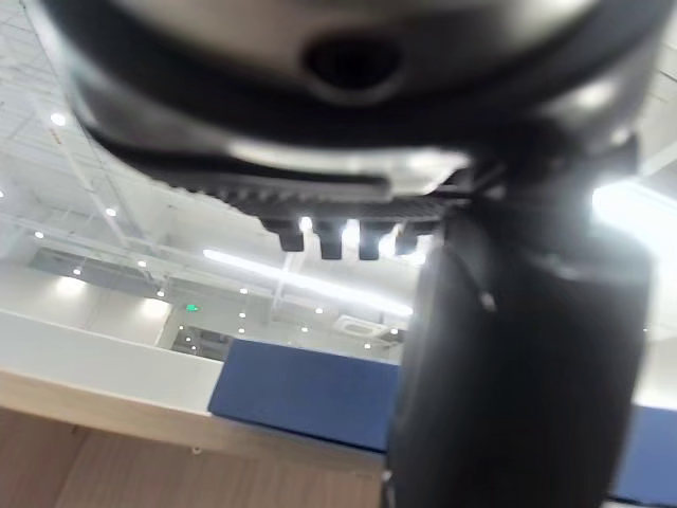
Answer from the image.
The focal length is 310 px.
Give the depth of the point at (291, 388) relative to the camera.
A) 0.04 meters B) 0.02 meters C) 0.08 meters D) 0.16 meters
D) 0.16 meters
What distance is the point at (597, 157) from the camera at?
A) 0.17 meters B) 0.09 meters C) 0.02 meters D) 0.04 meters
D) 0.04 meters
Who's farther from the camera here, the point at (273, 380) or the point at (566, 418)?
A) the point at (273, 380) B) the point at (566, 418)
A) the point at (273, 380)
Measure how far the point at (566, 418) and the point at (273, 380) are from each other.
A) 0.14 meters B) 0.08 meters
A) 0.14 meters
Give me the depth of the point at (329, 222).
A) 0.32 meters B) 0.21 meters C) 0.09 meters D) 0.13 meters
C) 0.09 meters
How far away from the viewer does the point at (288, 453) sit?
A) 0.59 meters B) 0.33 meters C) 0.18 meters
C) 0.18 meters
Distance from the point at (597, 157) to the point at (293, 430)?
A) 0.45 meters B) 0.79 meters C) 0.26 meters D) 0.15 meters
D) 0.15 meters
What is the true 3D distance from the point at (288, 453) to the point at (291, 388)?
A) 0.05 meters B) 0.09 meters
A) 0.05 meters
